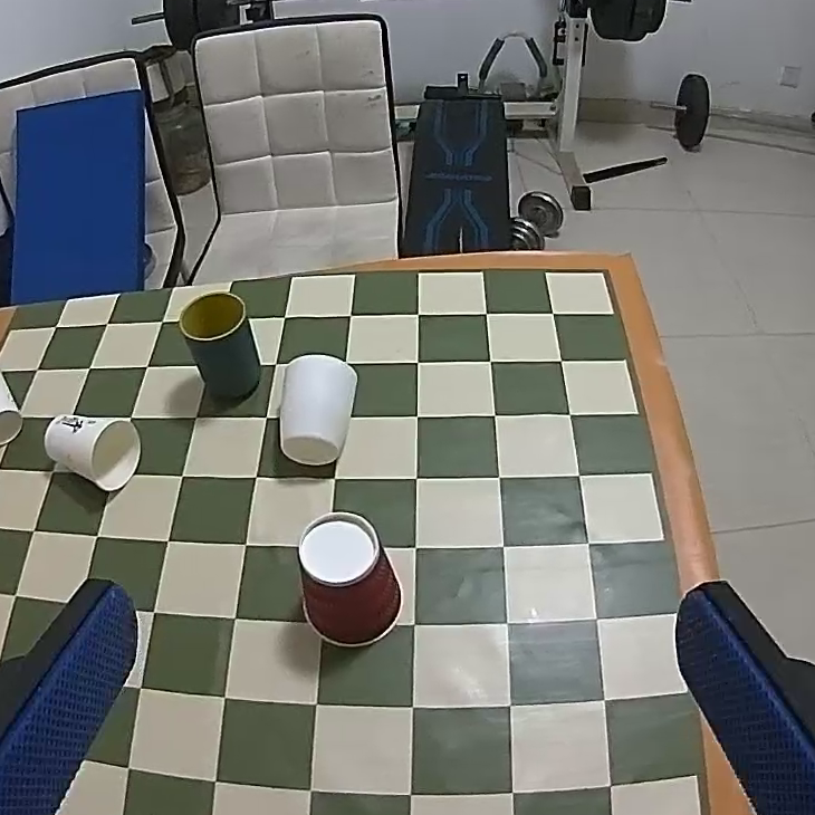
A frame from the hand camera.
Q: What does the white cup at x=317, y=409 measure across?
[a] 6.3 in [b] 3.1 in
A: b
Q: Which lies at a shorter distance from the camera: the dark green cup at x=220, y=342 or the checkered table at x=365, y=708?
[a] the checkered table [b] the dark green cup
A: a
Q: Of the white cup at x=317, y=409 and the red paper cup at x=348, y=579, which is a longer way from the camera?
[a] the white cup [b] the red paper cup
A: a
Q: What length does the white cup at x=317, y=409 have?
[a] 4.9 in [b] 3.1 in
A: a
